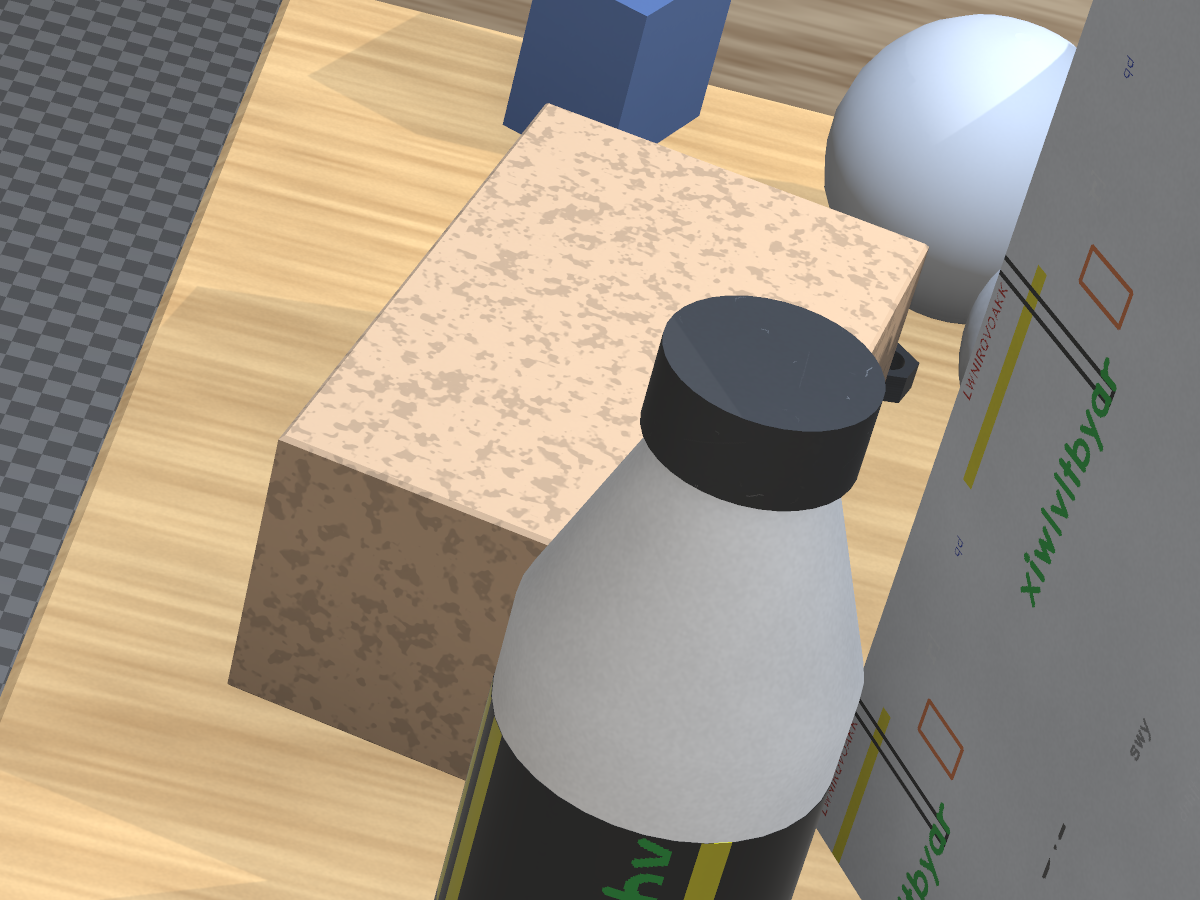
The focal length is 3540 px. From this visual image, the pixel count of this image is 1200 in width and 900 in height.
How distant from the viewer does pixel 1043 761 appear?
0.560 m

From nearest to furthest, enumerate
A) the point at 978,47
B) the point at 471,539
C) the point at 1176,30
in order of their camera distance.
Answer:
the point at 1176,30
the point at 471,539
the point at 978,47

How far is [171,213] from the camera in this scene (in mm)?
2267

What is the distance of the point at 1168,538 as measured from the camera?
0.525m

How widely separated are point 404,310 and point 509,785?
0.535 ft

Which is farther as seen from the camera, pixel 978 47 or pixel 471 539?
pixel 978 47

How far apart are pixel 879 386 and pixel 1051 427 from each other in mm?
96

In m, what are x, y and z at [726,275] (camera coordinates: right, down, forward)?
(0.024, -0.033, 0.664)

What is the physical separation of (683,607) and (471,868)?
2.36 inches

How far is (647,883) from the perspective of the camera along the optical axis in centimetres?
48.1

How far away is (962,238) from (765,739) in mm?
284

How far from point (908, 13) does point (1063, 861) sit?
1.932 ft

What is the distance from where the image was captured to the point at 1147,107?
20.57 inches

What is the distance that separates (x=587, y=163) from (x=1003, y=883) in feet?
0.597

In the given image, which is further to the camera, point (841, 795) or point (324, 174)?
point (324, 174)

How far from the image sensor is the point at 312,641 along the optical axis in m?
0.613

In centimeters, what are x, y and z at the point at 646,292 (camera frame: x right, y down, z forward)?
(0.9, -2.9, 65.4)

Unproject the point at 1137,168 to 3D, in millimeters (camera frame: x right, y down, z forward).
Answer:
(80, -42, 526)

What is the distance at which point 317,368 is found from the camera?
2.326 feet

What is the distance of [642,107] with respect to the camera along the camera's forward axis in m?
0.792

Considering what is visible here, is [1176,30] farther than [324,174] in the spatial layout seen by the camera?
No

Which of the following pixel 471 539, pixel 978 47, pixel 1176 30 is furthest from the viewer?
pixel 978 47

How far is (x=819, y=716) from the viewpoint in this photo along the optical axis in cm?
47.5
